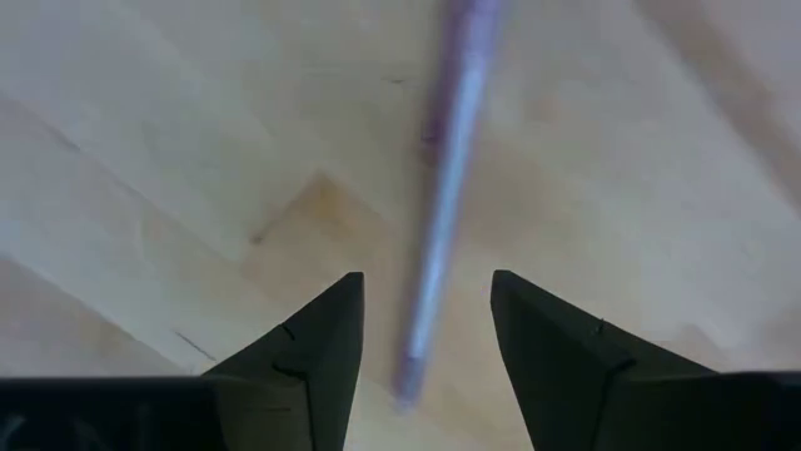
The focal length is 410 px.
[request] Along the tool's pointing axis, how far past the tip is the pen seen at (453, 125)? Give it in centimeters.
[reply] 1.5cm.
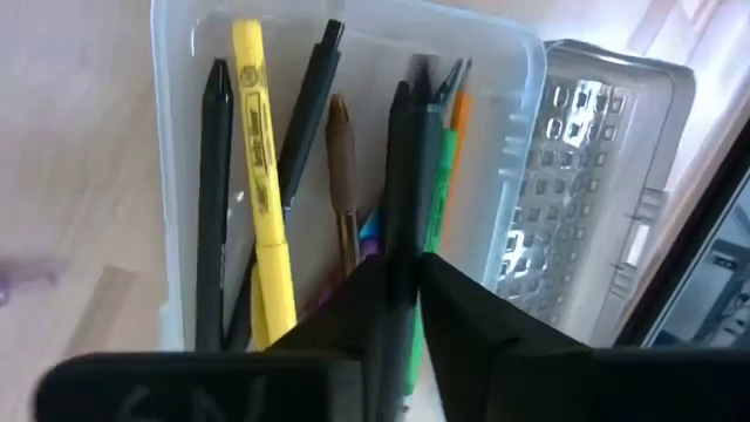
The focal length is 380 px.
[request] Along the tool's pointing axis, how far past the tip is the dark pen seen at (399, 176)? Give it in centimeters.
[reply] 0.8cm.
